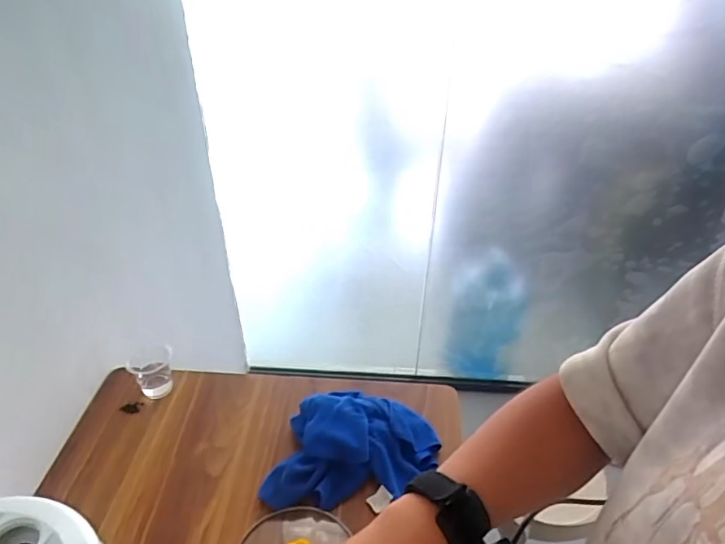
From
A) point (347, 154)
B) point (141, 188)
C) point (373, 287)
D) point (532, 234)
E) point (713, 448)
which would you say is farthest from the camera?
point (373, 287)

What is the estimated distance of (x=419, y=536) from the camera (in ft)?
1.034

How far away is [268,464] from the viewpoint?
2.492 feet

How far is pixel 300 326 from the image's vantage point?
70.05 inches

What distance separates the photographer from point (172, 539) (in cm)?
65.0

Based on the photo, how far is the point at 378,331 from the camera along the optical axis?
1799 millimetres

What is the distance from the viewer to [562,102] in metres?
1.166

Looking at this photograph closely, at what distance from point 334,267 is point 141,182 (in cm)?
61.6

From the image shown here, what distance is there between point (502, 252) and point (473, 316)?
0.767 ft

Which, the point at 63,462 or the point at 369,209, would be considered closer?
the point at 63,462

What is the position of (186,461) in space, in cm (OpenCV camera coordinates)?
(-26.6, 28.6, 75.0)

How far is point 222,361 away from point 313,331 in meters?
0.354

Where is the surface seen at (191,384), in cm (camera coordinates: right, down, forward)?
(-29.8, 19.7, 86.6)

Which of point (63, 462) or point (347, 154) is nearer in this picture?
point (63, 462)

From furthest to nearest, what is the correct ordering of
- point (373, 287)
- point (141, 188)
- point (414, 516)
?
point (373, 287) > point (141, 188) > point (414, 516)

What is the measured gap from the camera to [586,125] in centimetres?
121.5

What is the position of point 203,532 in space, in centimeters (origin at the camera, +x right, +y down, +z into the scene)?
(-21.1, 34.5, 65.8)

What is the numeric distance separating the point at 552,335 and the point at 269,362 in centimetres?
101.5

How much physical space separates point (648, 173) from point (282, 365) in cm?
134.5

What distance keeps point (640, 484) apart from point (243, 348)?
163.9 centimetres

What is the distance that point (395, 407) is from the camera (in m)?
0.777

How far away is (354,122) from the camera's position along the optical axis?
106.5 cm

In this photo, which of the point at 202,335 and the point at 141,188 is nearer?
the point at 141,188
